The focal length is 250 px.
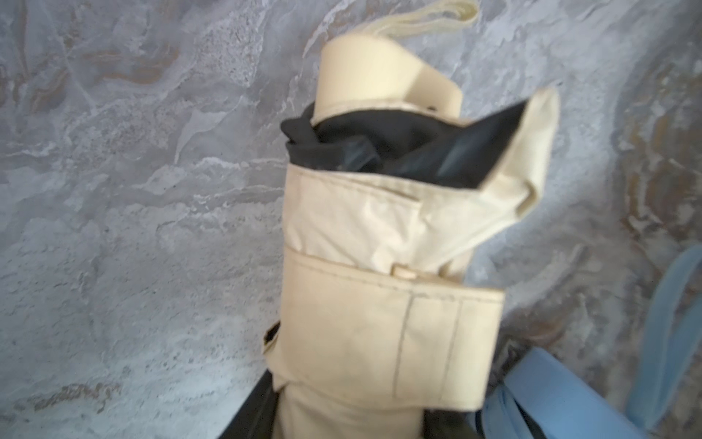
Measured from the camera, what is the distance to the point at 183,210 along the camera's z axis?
13.0cm

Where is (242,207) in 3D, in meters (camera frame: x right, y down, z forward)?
(-0.053, -0.008, 0.127)

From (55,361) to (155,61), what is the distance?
6.99 inches

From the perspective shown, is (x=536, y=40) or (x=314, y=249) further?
(x=536, y=40)

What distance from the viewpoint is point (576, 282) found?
113mm

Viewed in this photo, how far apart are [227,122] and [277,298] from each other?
0.088 meters

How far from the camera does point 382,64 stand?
0.212 ft

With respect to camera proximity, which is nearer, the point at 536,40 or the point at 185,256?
the point at 536,40

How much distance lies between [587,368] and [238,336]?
6.88 inches

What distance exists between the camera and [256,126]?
0.398 ft

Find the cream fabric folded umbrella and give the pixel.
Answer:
(372, 322)

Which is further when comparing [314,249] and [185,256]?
[185,256]

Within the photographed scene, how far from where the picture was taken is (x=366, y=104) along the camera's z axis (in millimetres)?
65

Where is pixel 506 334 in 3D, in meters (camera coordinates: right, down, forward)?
(0.079, 0.050, 0.119)

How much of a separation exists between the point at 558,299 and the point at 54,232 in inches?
10.59

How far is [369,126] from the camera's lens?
0.210 ft

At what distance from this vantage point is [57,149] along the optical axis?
0.134 meters

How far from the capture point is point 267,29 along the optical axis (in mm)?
116
